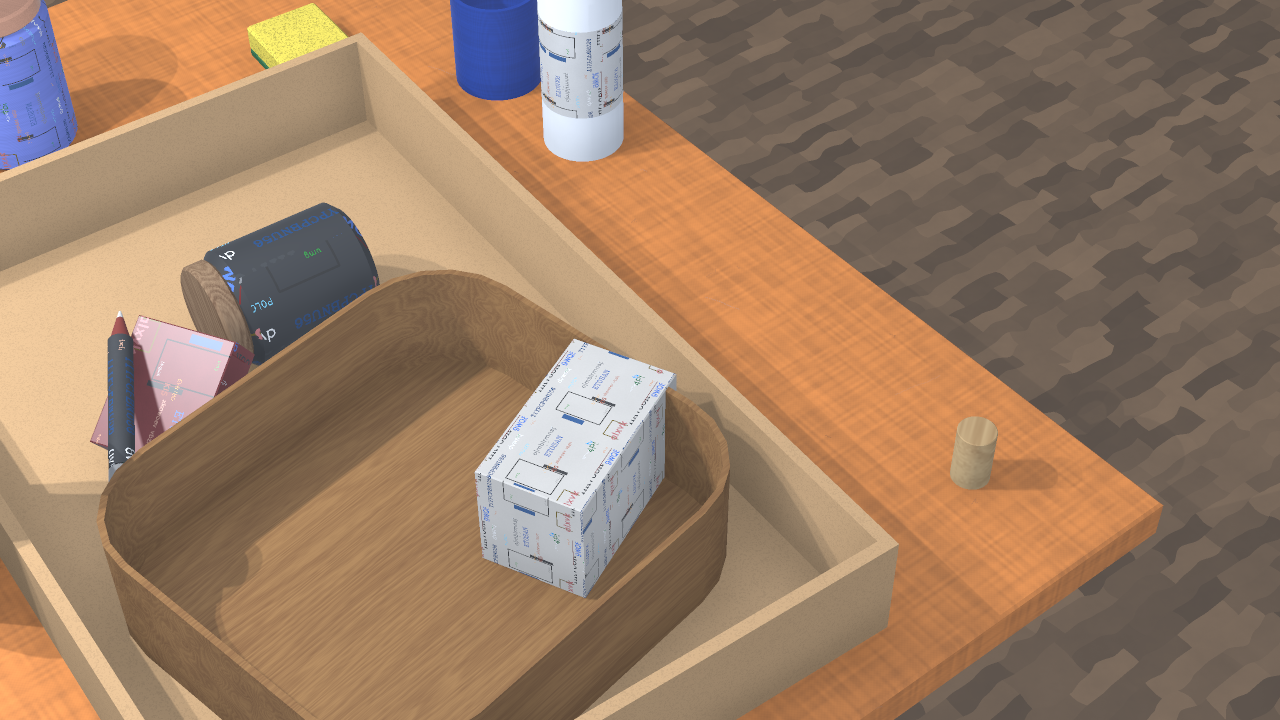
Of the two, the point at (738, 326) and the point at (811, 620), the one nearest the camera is the point at (811, 620).
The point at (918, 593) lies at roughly 115.0 cm from the camera.
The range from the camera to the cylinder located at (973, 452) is 118.4 cm.
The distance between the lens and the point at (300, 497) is 119.7 cm.
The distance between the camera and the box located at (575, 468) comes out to 110.8 cm.
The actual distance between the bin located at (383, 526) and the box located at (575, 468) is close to 14.4 cm.
